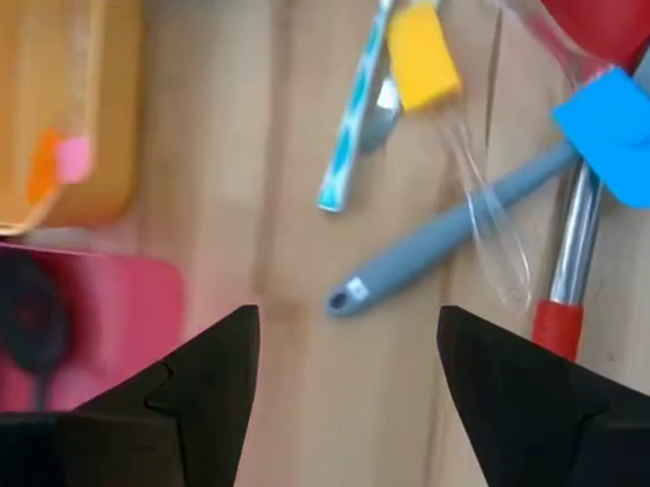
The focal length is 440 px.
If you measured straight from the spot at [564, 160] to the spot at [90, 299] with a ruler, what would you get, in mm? 315 mm
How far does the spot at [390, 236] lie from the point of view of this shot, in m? 0.252 m
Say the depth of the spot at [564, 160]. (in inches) 8.4 in
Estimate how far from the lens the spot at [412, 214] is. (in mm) 248 mm
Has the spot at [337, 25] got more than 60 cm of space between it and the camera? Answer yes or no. no
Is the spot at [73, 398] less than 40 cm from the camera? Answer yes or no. yes
